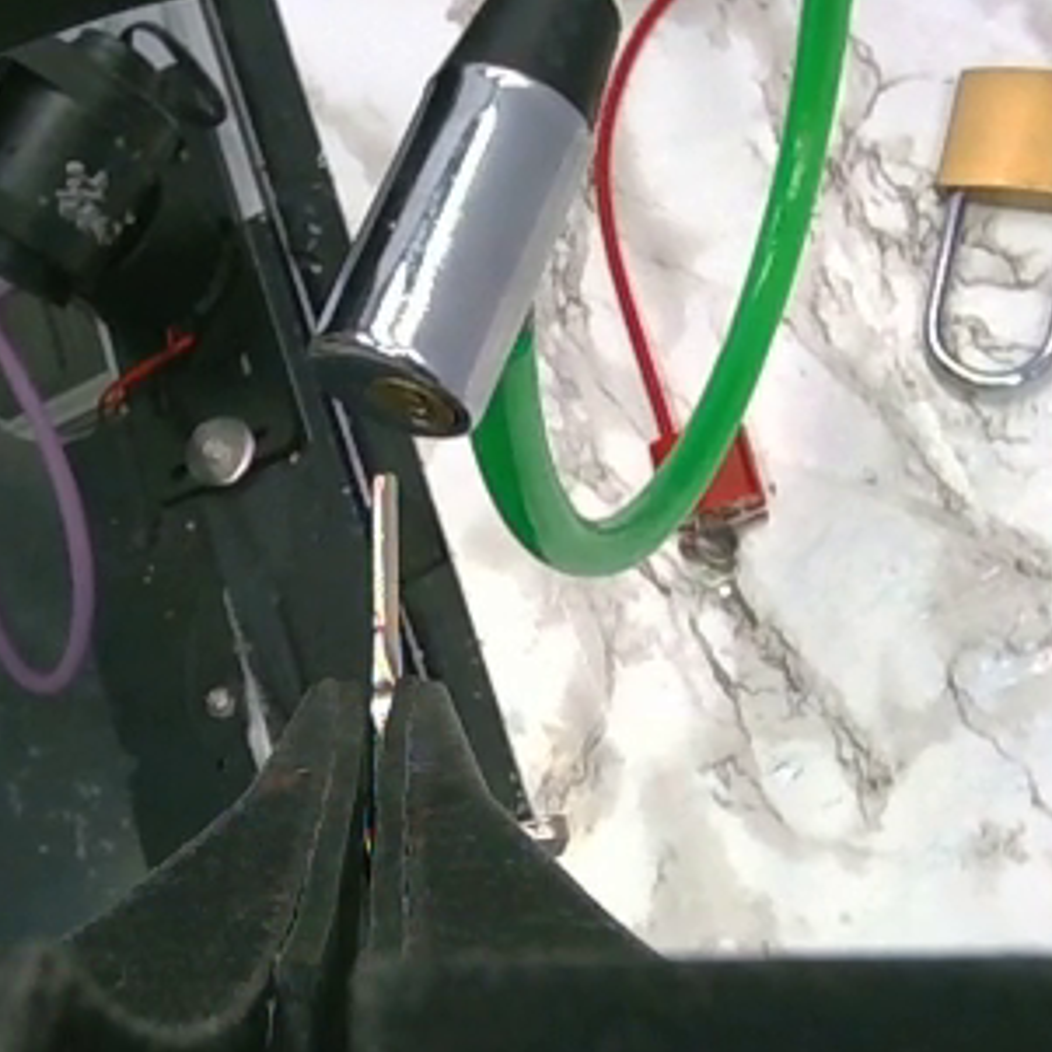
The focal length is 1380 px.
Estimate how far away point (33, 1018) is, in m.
0.034
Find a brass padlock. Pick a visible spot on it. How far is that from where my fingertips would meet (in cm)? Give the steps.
Where the fingertips would meet: at (386, 710), depth ≈ 14.9 cm
Brass padlock: at (1036, 138), depth ≈ 46.1 cm
Ahead = object depth − fingertip depth = 46.1 − 14.9 = 31.2 cm
Right of the fingertips ≈ 20.7 cm
Down from the fingertips ≈ -15.1 cm
Distance = √(ahead² + right² + down²) = √(31.2² + 20.7² + (-15.1)²) = 40.4 cm
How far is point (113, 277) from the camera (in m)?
0.528
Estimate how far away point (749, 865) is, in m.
0.453
